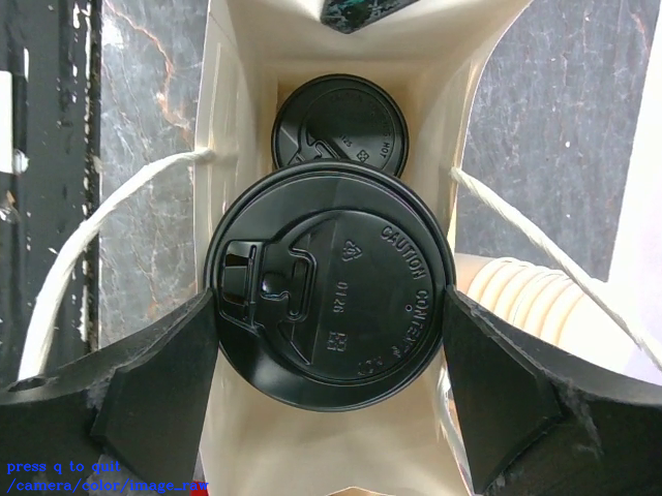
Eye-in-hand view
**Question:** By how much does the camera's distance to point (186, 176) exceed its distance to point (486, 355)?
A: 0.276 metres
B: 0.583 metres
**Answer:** A: 0.276 metres

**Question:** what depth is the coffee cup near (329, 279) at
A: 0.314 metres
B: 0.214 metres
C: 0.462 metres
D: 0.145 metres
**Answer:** D: 0.145 metres

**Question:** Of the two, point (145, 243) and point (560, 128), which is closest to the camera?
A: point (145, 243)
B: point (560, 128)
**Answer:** A: point (145, 243)

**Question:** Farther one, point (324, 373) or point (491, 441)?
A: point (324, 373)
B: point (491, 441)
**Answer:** A: point (324, 373)

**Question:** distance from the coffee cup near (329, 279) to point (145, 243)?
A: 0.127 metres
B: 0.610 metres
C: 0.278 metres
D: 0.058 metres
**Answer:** C: 0.278 metres

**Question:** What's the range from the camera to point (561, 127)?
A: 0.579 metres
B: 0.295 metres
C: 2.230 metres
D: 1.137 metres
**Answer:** A: 0.579 metres

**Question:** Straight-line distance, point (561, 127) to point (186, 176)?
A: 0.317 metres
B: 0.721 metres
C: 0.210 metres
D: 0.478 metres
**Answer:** D: 0.478 metres

